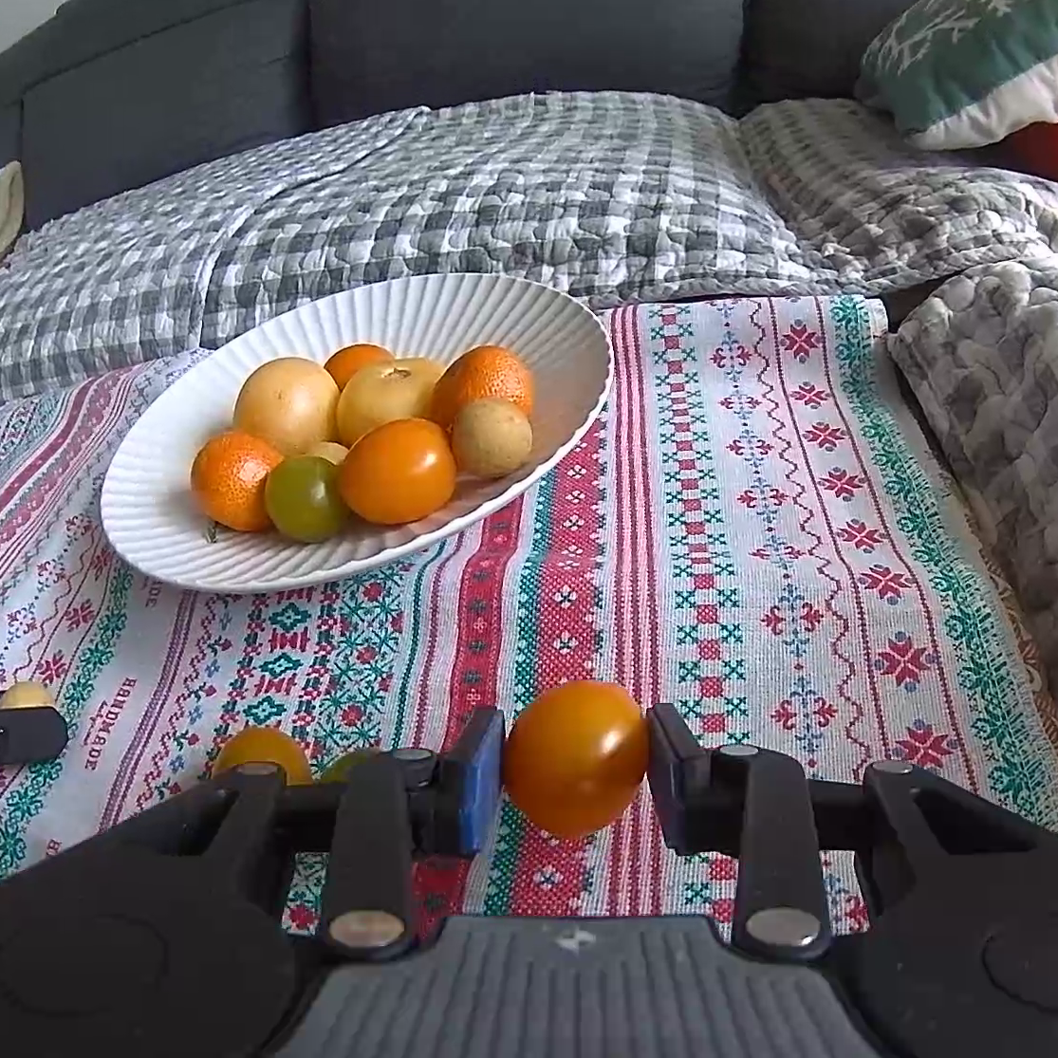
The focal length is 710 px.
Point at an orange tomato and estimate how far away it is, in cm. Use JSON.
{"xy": [576, 757], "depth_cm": 12.7}
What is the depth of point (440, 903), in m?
0.153
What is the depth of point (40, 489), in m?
0.321
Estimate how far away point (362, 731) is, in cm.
19.8
